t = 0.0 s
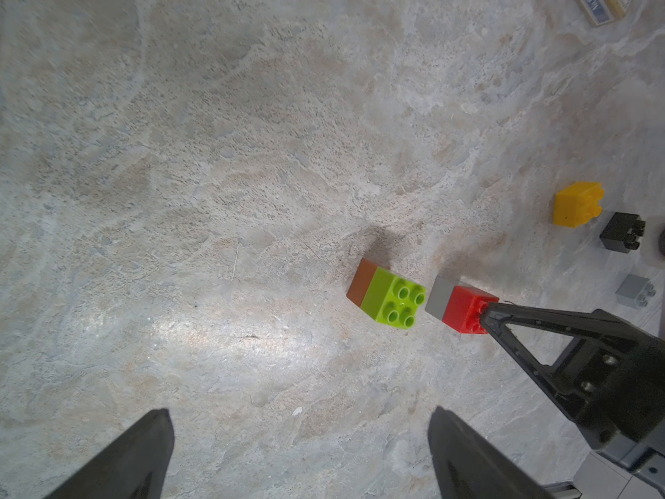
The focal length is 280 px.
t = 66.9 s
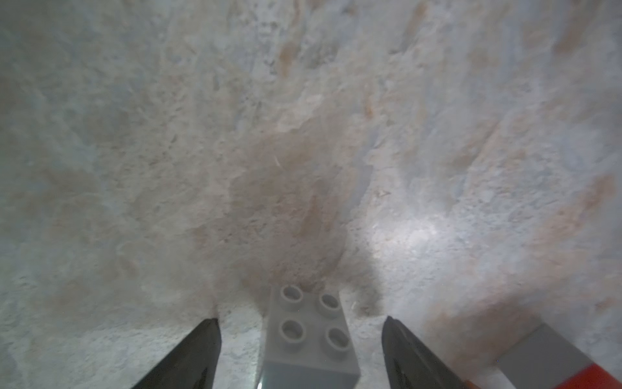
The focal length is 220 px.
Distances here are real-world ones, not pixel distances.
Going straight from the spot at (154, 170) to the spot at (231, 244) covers 1.3 inches.
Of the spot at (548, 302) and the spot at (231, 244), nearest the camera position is the spot at (231, 244).
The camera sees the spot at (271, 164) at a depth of 2.9 inches.
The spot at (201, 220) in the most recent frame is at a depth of 3.0 inches.
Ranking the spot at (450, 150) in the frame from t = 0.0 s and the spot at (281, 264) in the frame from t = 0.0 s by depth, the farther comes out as the spot at (450, 150) in the frame from t = 0.0 s.
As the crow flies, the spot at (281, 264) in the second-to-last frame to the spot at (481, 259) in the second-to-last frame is 7.6 inches.
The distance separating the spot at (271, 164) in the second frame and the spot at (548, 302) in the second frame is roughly 5.6 inches.
